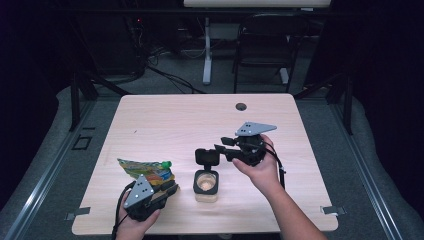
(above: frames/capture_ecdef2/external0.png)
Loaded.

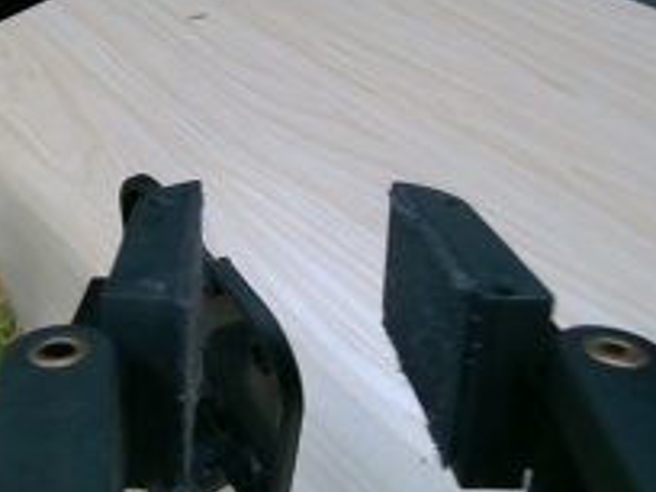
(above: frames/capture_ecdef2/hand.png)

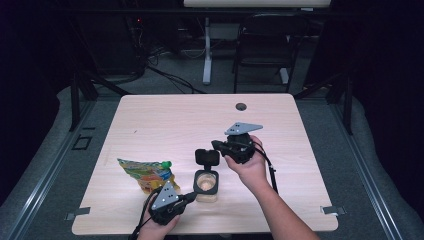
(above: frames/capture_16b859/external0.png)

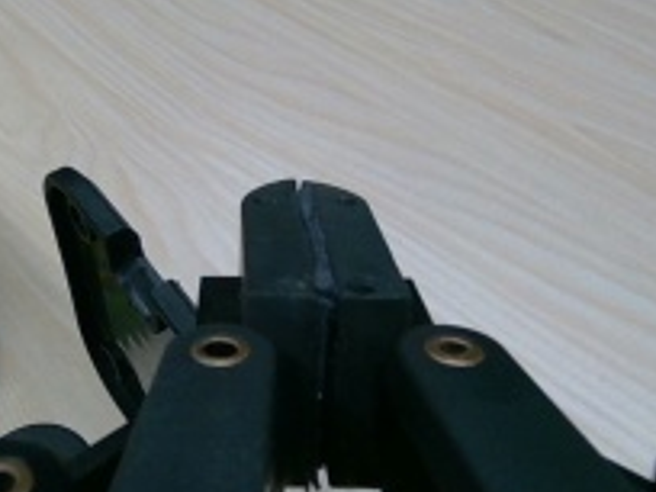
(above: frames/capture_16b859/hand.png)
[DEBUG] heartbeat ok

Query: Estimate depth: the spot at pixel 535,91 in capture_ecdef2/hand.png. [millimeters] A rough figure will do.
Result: Maybe 433 millimeters.
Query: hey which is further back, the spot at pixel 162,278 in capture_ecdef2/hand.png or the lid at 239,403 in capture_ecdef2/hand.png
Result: I'd go with the lid at 239,403 in capture_ecdef2/hand.png.
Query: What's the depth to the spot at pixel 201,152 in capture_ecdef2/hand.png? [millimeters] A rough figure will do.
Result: I'd estimate 399 millimeters.
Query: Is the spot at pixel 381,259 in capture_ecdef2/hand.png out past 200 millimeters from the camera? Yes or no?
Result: yes
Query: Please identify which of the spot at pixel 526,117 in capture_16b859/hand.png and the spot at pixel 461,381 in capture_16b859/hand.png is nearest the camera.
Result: Pretty sure it's the spot at pixel 461,381 in capture_16b859/hand.png.
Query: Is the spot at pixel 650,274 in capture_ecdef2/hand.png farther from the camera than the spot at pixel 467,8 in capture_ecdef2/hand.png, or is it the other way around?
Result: It's the spot at pixel 467,8 in capture_ecdef2/hand.png.
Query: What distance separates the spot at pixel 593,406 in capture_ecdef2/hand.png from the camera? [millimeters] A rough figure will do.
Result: Somewhere near 66 millimeters.
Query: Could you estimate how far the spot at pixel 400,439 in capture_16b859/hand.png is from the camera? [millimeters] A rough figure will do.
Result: It's about 77 millimeters away.
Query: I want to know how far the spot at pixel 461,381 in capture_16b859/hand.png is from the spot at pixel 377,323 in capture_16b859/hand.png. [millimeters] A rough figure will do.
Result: ~14 millimeters
